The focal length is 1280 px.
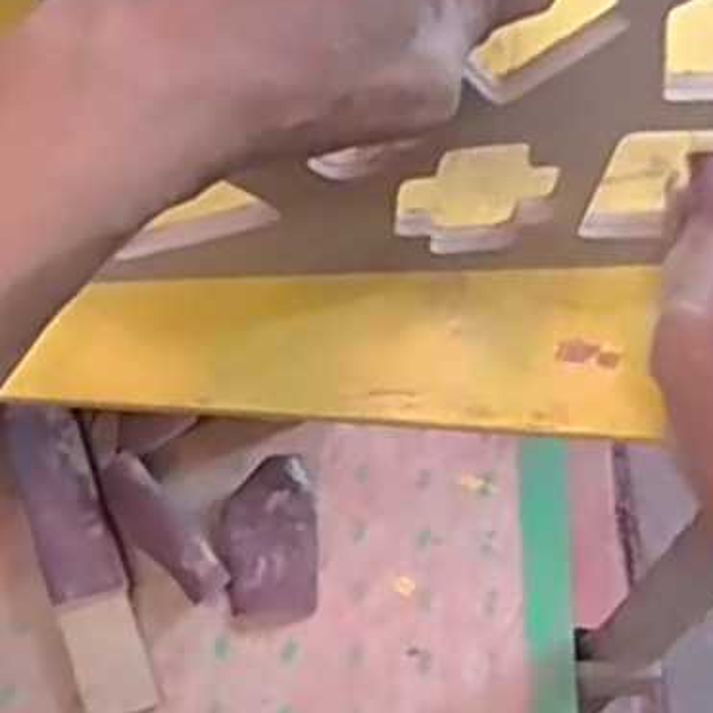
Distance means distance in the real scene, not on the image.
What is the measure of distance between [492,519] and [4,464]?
1.020ft

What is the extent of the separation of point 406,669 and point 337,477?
5.25 inches

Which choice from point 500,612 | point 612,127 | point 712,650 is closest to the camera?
point 612,127

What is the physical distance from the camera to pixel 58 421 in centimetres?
79.6

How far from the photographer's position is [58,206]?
0.263 metres

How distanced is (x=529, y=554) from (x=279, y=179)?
1.464 ft

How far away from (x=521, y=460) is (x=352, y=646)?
170 mm

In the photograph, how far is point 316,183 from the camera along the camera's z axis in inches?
16.96

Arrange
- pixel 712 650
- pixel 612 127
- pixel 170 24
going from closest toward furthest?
pixel 170 24 < pixel 612 127 < pixel 712 650

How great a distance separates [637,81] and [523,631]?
45.5 cm

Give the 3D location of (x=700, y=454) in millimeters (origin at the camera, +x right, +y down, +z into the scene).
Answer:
(103, 30, 397)

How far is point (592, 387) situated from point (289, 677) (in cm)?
36.7

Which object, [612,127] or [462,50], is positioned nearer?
[462,50]

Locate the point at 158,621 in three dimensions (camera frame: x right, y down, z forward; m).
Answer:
(-0.119, 0.159, 0.755)

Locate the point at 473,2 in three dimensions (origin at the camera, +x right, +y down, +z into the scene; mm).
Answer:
(29, -90, 341)

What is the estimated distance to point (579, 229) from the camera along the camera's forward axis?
0.463m

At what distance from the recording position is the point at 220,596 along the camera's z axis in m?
0.770

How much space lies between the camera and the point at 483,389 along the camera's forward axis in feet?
1.482

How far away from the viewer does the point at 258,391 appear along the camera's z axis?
44.5 cm

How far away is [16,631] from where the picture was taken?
744 mm

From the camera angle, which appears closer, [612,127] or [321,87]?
[321,87]

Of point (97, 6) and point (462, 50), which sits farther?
point (462, 50)

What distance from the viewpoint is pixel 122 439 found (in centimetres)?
80.5
